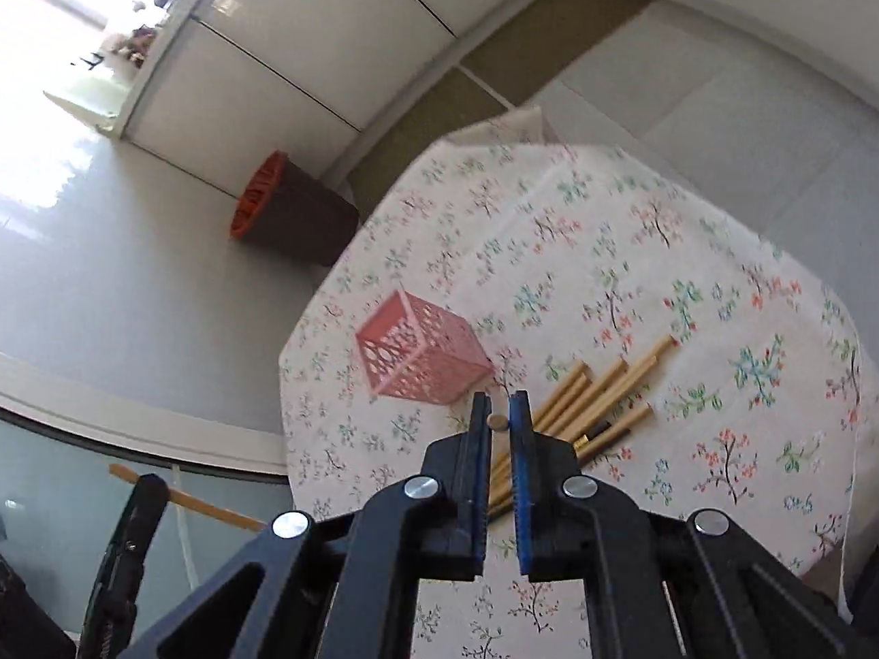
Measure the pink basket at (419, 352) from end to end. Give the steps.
True span ~ 11.9 cm
Opposite edges: (378, 308), (454, 400)
Apparent span = sqrt((454 - 378)**2 + (400 - 308)**2) = 119 px
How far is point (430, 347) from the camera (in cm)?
33.4
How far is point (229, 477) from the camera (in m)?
0.494
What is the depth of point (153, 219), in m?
0.750
